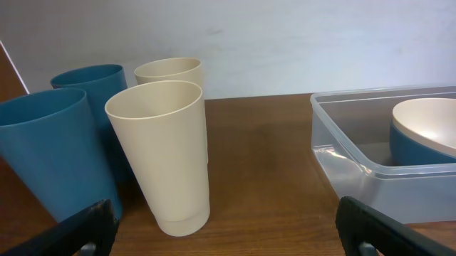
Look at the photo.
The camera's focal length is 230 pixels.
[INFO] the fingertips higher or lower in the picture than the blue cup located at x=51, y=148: Lower
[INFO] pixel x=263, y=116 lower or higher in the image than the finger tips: Higher
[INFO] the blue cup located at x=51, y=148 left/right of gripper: Left
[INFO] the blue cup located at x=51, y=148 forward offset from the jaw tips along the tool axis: 4.3 inches
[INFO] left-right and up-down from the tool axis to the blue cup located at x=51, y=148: Left 6.4 inches / down 1.4 inches
